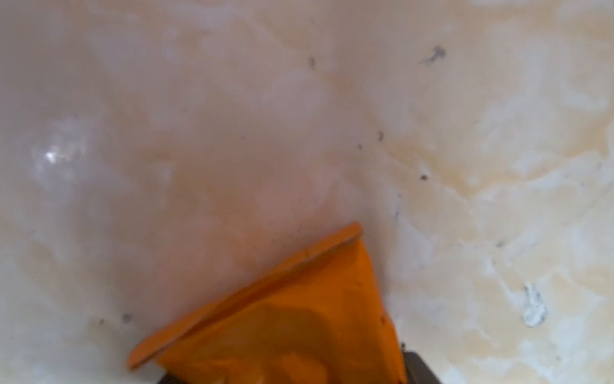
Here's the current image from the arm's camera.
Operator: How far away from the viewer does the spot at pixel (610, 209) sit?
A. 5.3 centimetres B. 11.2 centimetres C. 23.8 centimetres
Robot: B.
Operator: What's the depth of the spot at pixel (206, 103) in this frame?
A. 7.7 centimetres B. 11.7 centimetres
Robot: A.
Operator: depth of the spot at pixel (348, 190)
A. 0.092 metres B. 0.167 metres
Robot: A.
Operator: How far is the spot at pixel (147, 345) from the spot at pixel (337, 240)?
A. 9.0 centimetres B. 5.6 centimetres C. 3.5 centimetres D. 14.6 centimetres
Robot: B.
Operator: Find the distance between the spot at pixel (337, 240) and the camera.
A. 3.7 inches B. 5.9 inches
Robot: A.
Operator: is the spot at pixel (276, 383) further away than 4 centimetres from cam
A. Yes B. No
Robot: A.
